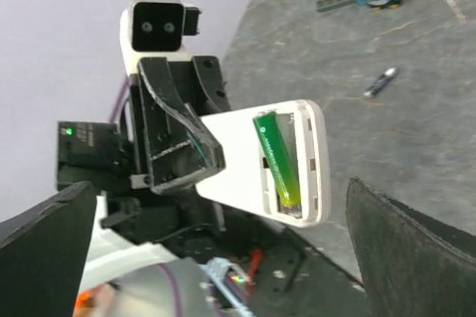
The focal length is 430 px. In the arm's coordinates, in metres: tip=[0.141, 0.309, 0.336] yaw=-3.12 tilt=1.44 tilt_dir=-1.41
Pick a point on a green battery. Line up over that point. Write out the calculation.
Green battery: pixel (279, 160)
Spot straight below the gripper: (307, 219)
Error right in the picture ~ -0.004 m
Error up in the picture ~ 0.025 m
Picture right, in the arm's axes = (cos(yaw), sin(yaw)) = (cos(-3.12), sin(-3.12)) = (-1.000, -0.022)
Picture up, in the arm's axes = (-sin(yaw), cos(yaw)) = (0.022, -1.000)
Move = error right * picture right + error up * picture up = -0.004 * (-1.000, -0.022) + 0.025 * (0.022, -1.000) = (0.005, -0.025) m
New position = tip + move = (0.141, 0.309) + (0.005, -0.025) = (0.146, 0.284) m
Distance to move = sqrt(0.005**2 + (-0.025)**2) = 0.025 m
Already lined up (within 0.02 m)? 0.025 >= 0.02, so no
